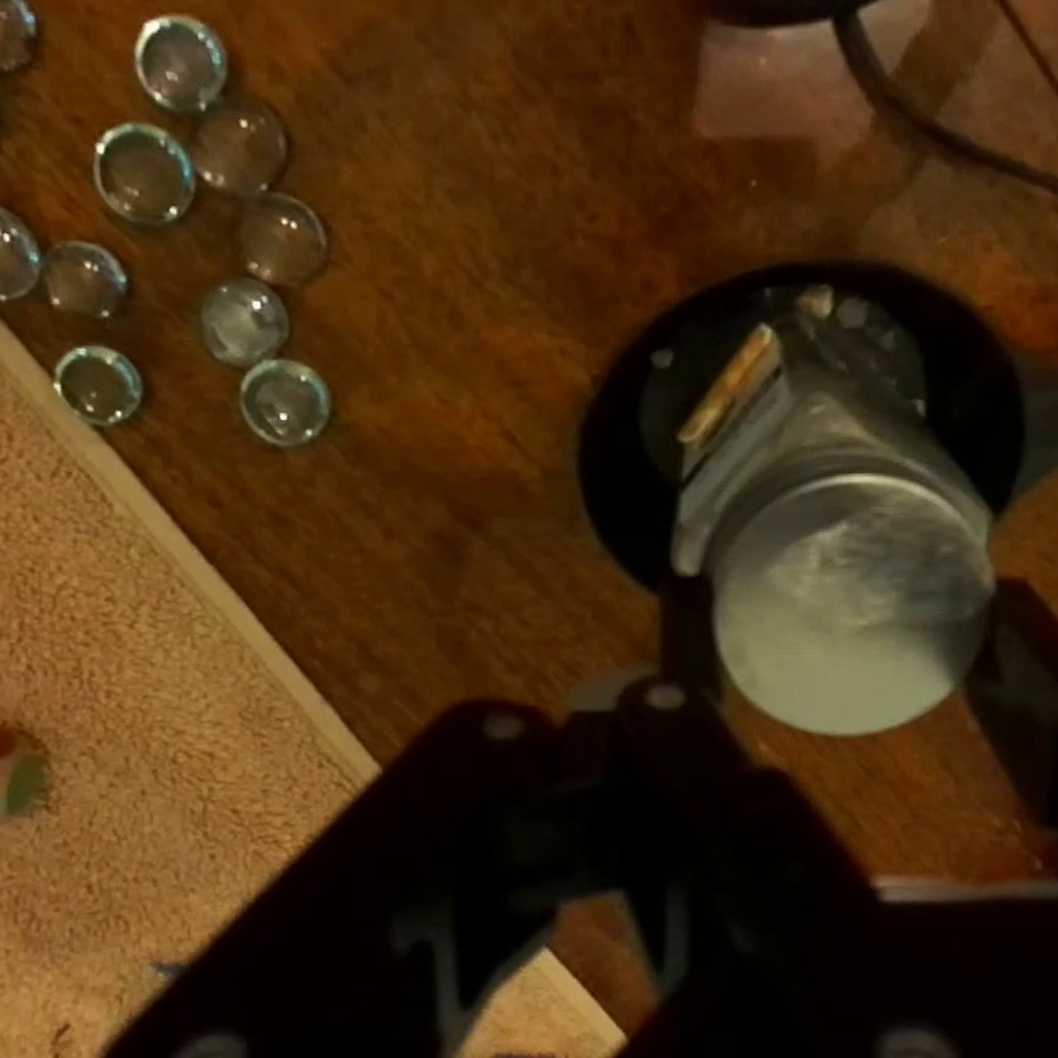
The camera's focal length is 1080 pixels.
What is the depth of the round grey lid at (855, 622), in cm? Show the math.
Real size: about 4.2 cm
Edge pixels: (842, 468), (865, 733)
Size in pixels = sqrt((865 - 842)^2 + (733 - 468)^2) = 266 px
Depth = focal length * real size / size in pixels = 1080 * 4.2 / 266 = 17.1 cm
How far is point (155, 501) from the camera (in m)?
0.268
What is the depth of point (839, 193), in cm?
24.2
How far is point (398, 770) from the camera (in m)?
0.110
